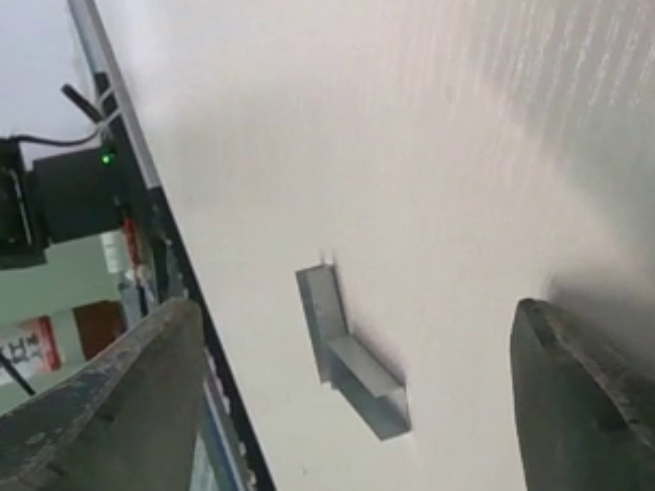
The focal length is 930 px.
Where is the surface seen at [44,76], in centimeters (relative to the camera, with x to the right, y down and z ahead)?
(-28.9, -17.3, 95.9)

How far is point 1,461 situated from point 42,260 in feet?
1.953

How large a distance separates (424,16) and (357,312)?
0.100 metres

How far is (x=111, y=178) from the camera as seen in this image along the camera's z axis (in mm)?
667

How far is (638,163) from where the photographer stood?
11.5 cm

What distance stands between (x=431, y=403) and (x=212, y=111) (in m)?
0.195

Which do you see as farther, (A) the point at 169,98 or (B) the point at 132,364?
(A) the point at 169,98

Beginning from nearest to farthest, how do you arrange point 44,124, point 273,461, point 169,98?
point 273,461
point 169,98
point 44,124

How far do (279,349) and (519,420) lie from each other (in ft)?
0.690

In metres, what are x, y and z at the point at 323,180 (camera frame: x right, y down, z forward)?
(-0.001, -0.017, 0.244)

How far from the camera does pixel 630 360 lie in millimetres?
128

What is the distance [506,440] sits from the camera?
173 mm

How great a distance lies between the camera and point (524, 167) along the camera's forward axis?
143 mm

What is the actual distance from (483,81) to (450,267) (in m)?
0.043

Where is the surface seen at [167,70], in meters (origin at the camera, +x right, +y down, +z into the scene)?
(-0.075, -0.083, 0.442)

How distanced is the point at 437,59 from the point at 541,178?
0.035m

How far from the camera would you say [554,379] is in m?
0.117

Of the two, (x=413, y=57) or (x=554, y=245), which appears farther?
(x=413, y=57)

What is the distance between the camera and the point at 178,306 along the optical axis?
141 mm

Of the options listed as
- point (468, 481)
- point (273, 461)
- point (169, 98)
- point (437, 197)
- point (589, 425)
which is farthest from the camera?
point (169, 98)

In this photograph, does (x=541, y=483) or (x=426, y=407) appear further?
(x=426, y=407)

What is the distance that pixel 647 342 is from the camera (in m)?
0.123

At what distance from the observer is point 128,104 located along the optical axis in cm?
64.2
